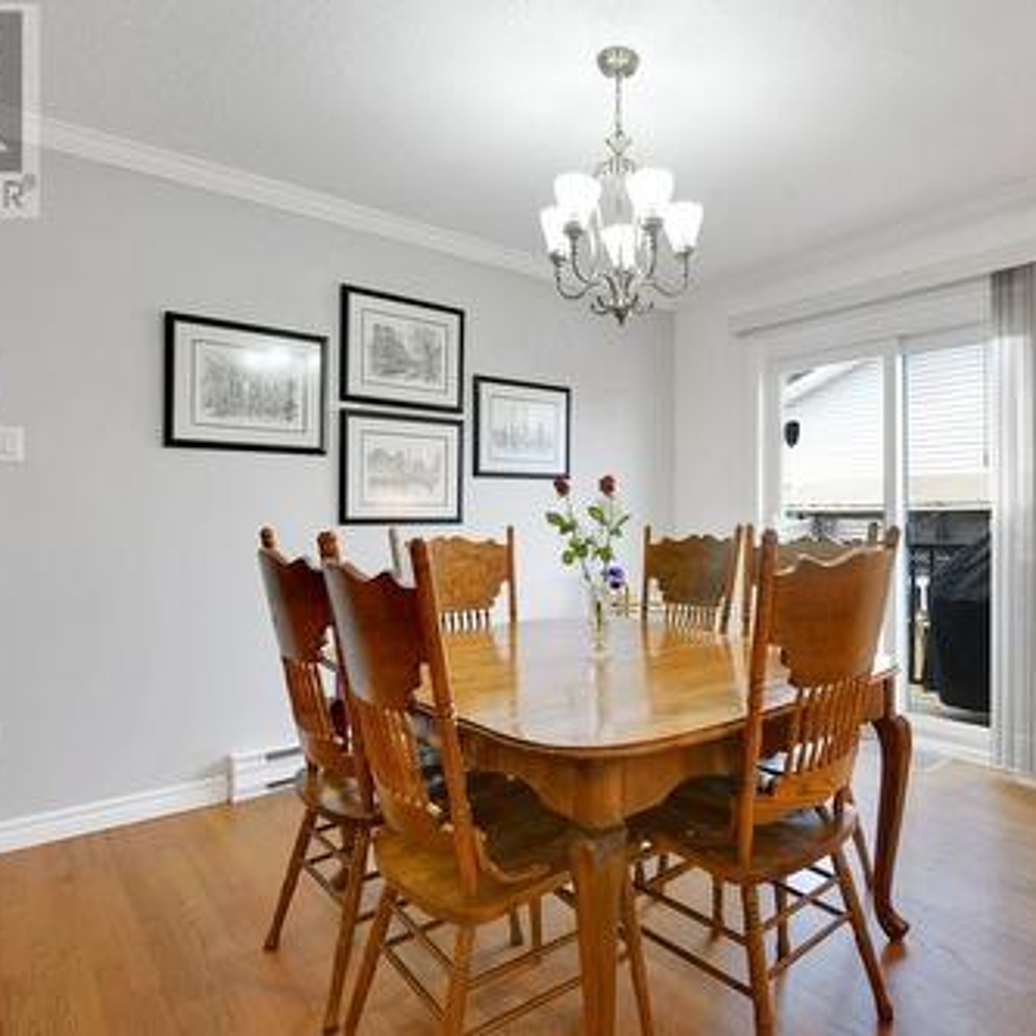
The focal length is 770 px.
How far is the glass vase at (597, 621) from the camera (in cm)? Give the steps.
Edges: (598, 582), (598, 659)
Actual size: about 21.8 cm
Size in the image = 659 - 582 = 77 px
Distance = focal length * actual size / size in the image = 770 * 21.8 / 77 = 218.0 cm
